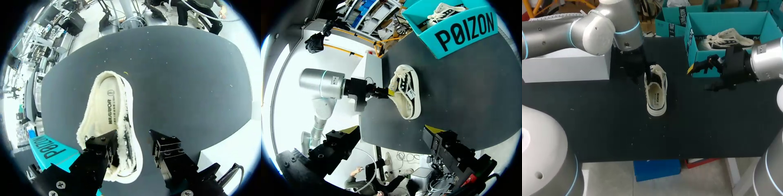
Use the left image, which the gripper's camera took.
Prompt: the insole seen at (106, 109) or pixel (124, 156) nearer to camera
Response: pixel (124, 156)

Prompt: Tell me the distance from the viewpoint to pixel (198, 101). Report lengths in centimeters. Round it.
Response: 16 centimeters

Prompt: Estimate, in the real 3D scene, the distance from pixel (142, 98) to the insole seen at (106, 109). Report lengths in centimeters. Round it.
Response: 8 centimeters

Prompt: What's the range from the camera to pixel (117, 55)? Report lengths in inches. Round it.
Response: 8 inches

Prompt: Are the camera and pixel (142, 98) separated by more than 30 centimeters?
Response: nope

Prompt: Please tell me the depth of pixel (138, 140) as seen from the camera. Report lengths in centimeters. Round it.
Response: 18 centimeters

